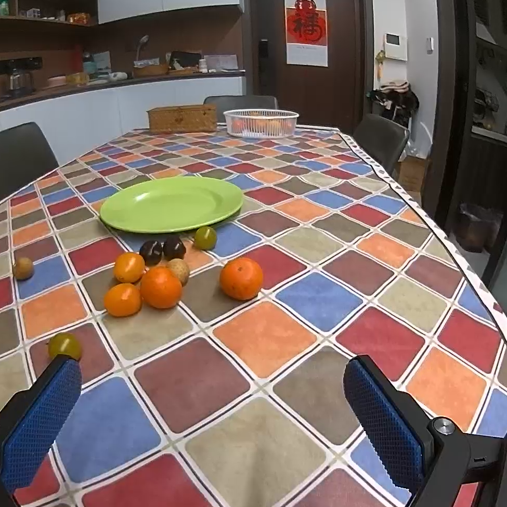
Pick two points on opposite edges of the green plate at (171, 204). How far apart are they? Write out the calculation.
True size ≈ 21.6 cm
Edges: (100, 214), (242, 196)
Apparent size = sqrt((242 - 100)^2 + (214 - 196)^2) = 143 px
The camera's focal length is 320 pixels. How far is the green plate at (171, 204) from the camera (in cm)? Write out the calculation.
Depth = focal length * true size / apparent size = 320 * 21.6 / 143 = 48.3 cm
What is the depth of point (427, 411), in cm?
18.0
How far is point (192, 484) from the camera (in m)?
0.158
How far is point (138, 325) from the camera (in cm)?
28.0
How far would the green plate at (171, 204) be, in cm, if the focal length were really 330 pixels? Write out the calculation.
Depth = focal length * true size / apparent size = 330 * 21.6 / 143 = 49.8 cm
